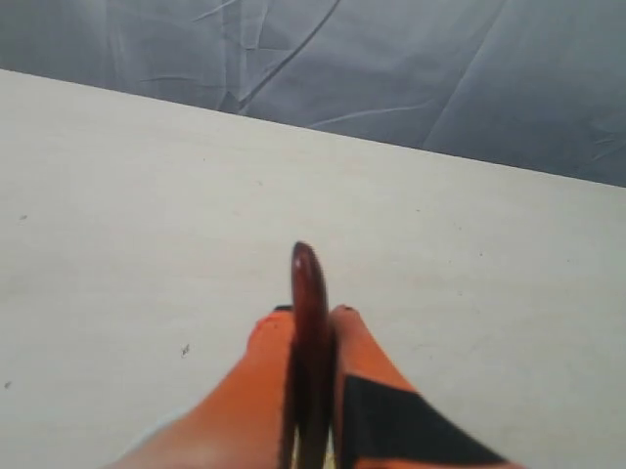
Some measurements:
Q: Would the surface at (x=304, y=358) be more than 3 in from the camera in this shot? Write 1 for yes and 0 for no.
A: 1
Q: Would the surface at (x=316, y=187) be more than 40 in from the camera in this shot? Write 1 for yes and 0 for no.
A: 0
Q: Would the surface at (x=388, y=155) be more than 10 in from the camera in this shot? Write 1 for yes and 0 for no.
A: 1
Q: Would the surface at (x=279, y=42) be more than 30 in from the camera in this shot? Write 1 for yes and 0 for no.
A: 0
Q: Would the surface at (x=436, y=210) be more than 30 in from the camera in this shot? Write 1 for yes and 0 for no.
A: 0
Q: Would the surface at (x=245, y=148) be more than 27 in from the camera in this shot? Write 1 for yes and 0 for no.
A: 0
